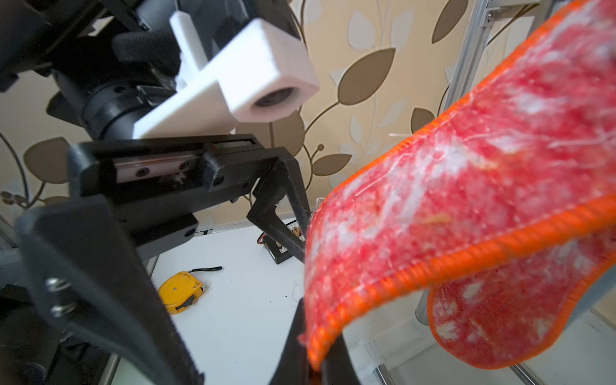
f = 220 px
Between the surface at (340,146) and the yellow tape measure @ (180,291), the lens is nearest to the yellow tape measure @ (180,291).
From the look of it, the surface at (87,69) is 5.6 inches from the camera.
The surface at (324,55) is farther from the camera than the red-and-white insole @ (450,217) by 14.9 inches.
The surface at (448,140) and the surface at (84,165) differ in depth, and the closer of them is the surface at (448,140).
